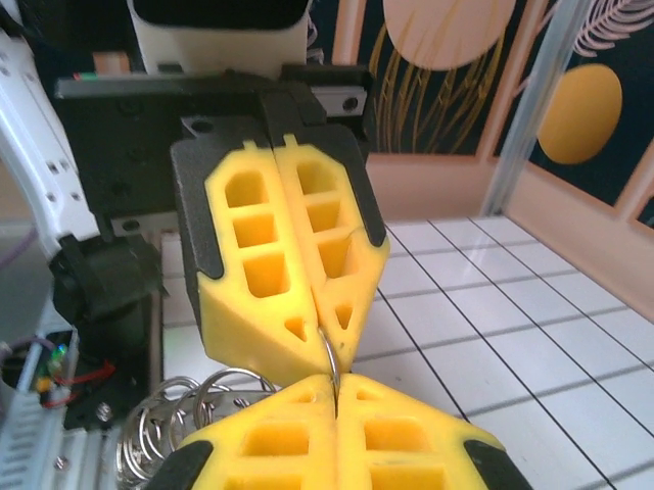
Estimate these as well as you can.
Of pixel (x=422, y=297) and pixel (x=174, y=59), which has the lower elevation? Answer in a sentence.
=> The one that's lower is pixel (x=422, y=297).
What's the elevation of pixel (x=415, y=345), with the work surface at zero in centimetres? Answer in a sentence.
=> Relative to the work surface, the height of pixel (x=415, y=345) is 0.0 centimeters.
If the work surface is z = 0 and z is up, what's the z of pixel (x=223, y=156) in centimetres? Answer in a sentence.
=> Pixel (x=223, y=156) is 32.3 centimeters above the work surface.
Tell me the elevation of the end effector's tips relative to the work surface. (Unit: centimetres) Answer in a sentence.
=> The fingertips are 28.4 centimeters off the work surface.
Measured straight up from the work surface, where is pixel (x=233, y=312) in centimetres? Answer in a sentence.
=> Pixel (x=233, y=312) is 29.9 centimeters above the work surface.
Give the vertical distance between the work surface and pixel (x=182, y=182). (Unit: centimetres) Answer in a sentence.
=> Pixel (x=182, y=182) is 31.9 centimeters above the work surface.
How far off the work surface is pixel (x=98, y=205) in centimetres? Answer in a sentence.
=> Pixel (x=98, y=205) is 29.5 centimeters above the work surface.
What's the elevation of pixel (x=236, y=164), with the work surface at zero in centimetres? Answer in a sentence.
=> Relative to the work surface, the height of pixel (x=236, y=164) is 32.2 centimeters.
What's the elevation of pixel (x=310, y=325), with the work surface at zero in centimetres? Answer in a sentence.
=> Relative to the work surface, the height of pixel (x=310, y=325) is 29.6 centimeters.
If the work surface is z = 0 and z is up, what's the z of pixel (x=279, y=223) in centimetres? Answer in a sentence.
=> Pixel (x=279, y=223) is 31.2 centimeters above the work surface.
